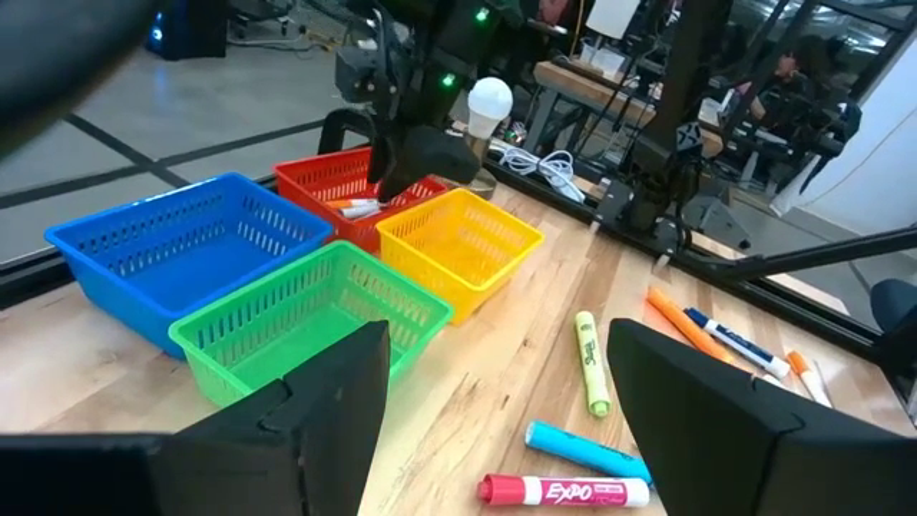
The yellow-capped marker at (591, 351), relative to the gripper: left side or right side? From the hand's current position, the yellow-capped marker at (591, 351) is to the right.
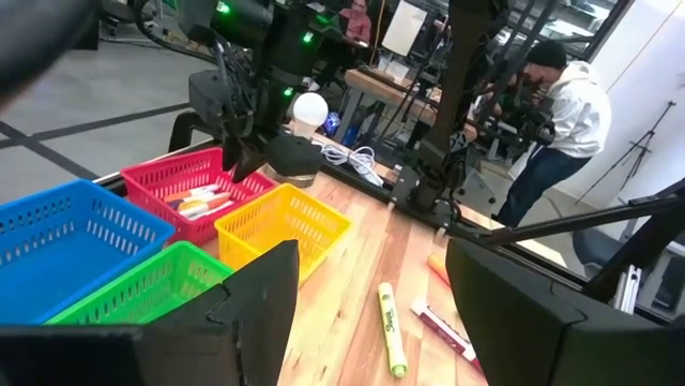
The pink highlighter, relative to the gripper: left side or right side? From the hand's current position, the pink highlighter is to the right.
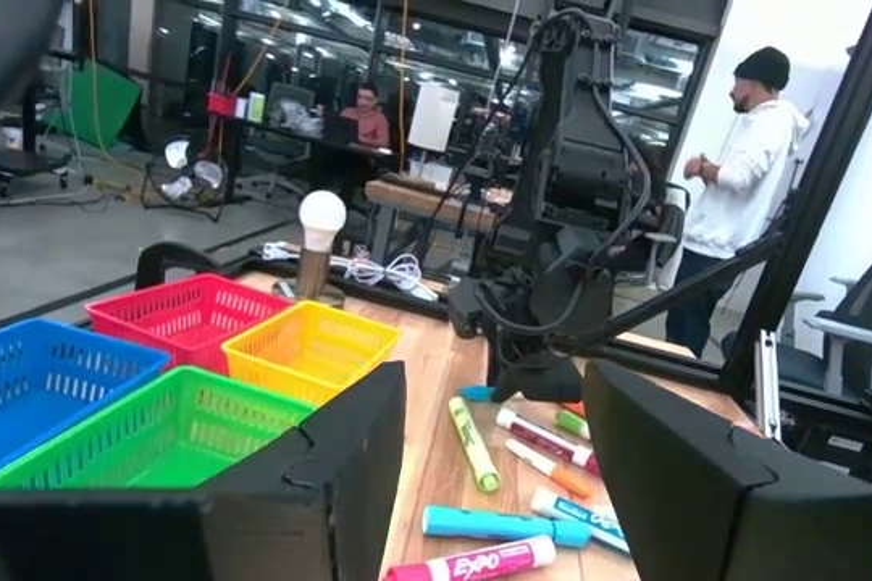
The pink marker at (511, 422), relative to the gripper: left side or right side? From the hand's current position, the pink marker at (511, 422) is to the right.
